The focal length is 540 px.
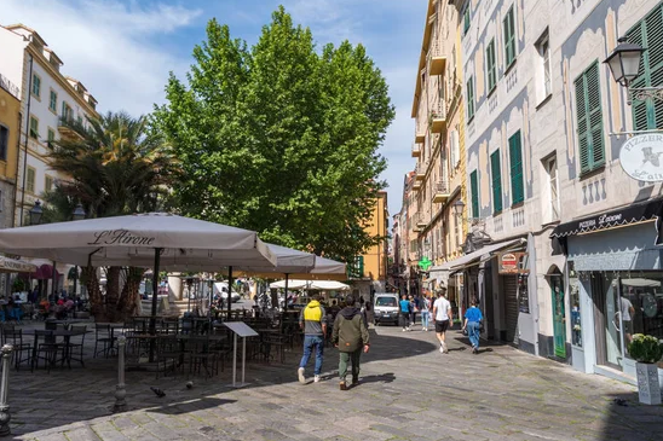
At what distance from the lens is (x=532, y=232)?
44.5ft

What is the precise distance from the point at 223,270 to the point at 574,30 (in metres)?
11.3

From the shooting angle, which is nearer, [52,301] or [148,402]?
[148,402]

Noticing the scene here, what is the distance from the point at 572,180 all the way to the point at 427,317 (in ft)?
45.6

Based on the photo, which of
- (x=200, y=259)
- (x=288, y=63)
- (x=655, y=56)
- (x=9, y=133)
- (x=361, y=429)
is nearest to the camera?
(x=361, y=429)

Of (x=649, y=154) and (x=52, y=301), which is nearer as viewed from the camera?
(x=649, y=154)

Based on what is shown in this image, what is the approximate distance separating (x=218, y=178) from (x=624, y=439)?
1906cm

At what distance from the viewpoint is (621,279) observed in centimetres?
964

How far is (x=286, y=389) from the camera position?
8.80 m

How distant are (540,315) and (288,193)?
40.1ft

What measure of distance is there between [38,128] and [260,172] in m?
20.8

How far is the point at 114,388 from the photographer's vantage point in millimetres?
8370

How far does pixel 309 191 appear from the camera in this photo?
2197 cm

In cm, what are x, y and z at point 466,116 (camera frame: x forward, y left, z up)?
(2058, -507, 392)

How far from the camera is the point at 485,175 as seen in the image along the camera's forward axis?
1789 centimetres

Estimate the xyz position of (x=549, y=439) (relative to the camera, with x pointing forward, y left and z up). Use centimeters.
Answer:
(605, -243, -244)

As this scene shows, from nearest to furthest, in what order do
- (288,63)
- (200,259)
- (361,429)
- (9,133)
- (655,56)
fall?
(361,429), (655,56), (200,259), (288,63), (9,133)

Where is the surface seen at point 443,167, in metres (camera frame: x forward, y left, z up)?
(28.55, -5.85, 2.79)

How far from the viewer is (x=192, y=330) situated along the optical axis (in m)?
11.6

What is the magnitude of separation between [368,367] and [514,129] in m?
7.76

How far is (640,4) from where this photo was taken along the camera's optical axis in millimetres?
8495

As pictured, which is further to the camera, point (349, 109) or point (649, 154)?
point (349, 109)

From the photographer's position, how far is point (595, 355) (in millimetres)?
10744
